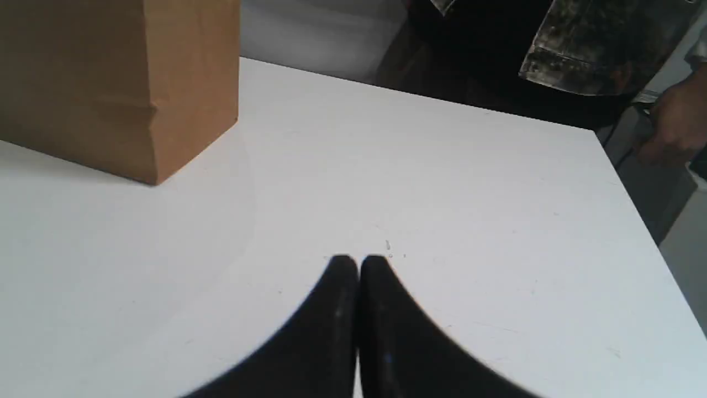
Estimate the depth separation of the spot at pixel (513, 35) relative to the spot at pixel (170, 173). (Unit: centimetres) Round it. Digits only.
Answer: 23
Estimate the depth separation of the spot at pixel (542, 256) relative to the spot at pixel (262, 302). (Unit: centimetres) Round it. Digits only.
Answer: 9
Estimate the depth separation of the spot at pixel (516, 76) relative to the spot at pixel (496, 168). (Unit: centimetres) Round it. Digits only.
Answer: 15
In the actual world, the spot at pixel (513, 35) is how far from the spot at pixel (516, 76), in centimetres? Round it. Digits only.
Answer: 6
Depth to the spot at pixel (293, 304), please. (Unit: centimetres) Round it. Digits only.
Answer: 34
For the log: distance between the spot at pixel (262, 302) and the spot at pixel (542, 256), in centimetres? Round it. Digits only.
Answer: 24
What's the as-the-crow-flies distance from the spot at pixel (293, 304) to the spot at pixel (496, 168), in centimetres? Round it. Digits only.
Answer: 29
